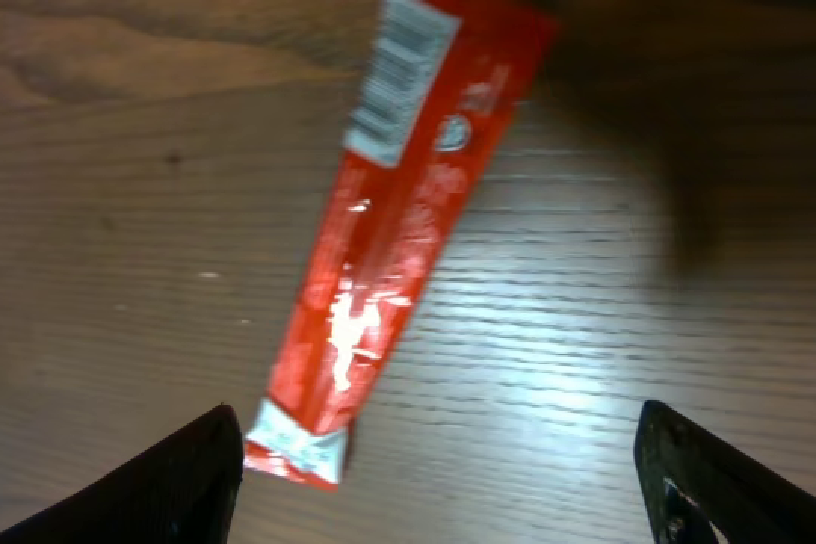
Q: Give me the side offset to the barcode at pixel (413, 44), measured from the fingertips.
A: left 4 mm
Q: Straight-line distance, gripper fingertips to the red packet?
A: roughly 79 mm
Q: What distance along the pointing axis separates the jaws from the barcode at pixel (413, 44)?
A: roughly 37 mm
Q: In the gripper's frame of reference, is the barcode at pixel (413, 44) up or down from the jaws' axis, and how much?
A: up 72 mm
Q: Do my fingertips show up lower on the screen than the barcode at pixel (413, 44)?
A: yes
